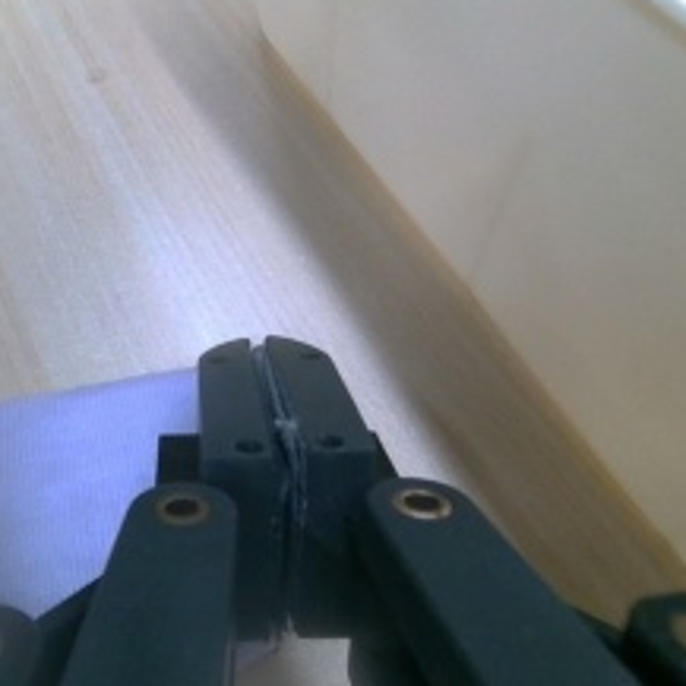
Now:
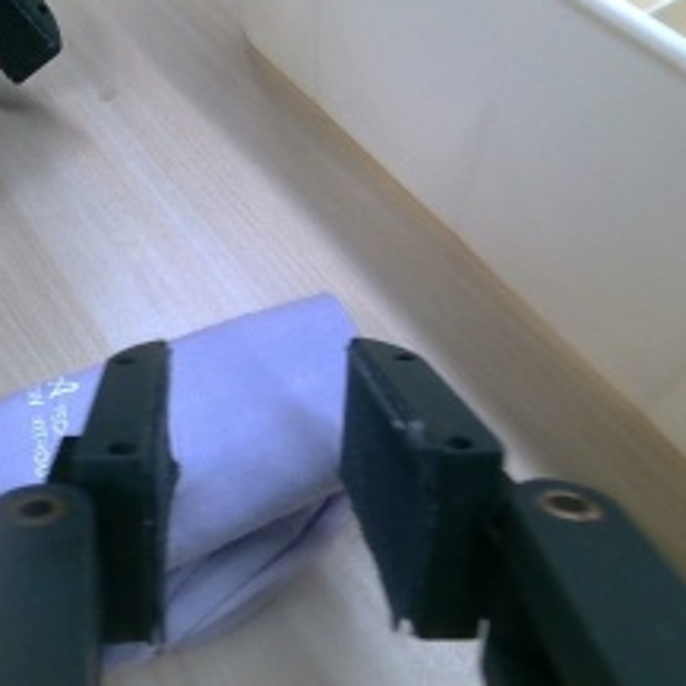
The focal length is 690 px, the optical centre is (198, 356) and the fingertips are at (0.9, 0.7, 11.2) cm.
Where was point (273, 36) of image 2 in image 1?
[287, 28]
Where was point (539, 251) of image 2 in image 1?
[564, 324]
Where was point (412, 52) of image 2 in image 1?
[438, 62]
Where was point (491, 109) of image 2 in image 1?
[527, 142]
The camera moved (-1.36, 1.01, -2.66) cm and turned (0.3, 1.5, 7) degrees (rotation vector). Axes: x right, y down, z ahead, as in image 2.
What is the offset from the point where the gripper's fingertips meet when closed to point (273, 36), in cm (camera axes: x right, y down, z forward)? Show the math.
In image 1: (287, 28)
Lens distortion: small
Corrected for the turn = (287, 28) rotated by (-0.3, -1.5, -7) degrees = (228, 26)
Disparity in x = 228 − 273 = -45 px
Pixels from centre = 228 − 198 = 30 px
Depth = (focal length × move right − pixels from centre × move ahead) / disparity = (690 × (-1.36) − 30 × (-2.66)) / (-45) = (-938.4 − (-79.8)) / (-45) = -858.6 / (-45) = 19.1 cm
Right of the camera = (x − centre x) × depth / focal length = (273 − 198) × 19.1 / 690 = 2.1 cm
Down from the camera = (y − centre y) × depth / focal length = (36 − 356) × 19.1 / 690 = -8.9 cm
From the fingertips = (right, down, depth) − fingertips = (2.1, -8.9, 19.1) − (0.9, 0.7, 11.2) = (1.2, -9.6, 7.9) cm
Between the fingers? no
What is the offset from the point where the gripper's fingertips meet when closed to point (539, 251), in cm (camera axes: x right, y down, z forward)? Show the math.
In image 1: (564, 324)
Lens distortion: small
Corrected for the turn = (564, 324) rotated by (-0.3, -1.5, -7) degrees = (535, 285)
Disparity in y = 285 − 251 = 34 px
Pixels from centre = 285 − 356 = -71 px
Depth = (focal length × move down − pixels from centre × move ahead) / disparity = (690 × 1.01 − (-71) × (-2.66)) / 34 = (696.9 − 188.86) / 34 = 508.04 / 34 = 14.9 cm
Right of the camera = (x − centre x) × depth / focal length = (539 − 198) × 14.9 / 690 = 7.4 cm
Down from the camera = (y − centre y) × depth / focal length = (251 − 356) × 14.9 / 690 = -2.3 cm
From the fingertips = (right, down, depth) − fingertips = (7.4, -2.3, 14.9) − (0.9, 0.7, 11.2) = (6.5, -3.0, 3.7) cm
Between the fingers? no
